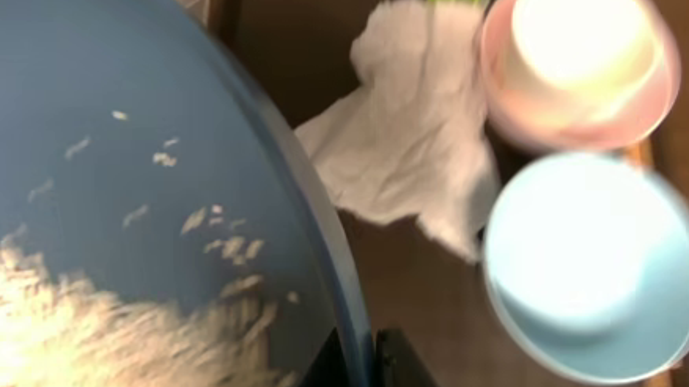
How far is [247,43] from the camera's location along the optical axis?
0.344 m

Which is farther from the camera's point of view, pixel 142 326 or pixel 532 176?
pixel 532 176

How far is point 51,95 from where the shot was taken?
0.411 ft

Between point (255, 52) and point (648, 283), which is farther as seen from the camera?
point (255, 52)

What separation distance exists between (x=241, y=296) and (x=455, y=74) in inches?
8.41

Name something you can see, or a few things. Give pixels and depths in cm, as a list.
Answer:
- bowl (43, 93): 12.6 cm

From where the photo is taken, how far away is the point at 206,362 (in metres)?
0.126

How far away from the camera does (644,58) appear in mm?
251

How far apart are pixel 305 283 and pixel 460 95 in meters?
0.211

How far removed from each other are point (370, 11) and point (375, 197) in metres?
0.144

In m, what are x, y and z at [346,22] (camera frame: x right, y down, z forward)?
(0.002, -0.119, 0.351)

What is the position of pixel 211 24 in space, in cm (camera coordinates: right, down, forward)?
(-8.9, -11.4, 34.2)

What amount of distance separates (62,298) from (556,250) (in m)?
0.268

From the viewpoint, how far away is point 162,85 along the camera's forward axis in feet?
0.373

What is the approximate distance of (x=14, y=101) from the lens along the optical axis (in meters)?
0.129

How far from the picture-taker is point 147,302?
130mm

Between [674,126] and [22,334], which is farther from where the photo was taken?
[674,126]

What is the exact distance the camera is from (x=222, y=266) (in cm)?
12.2
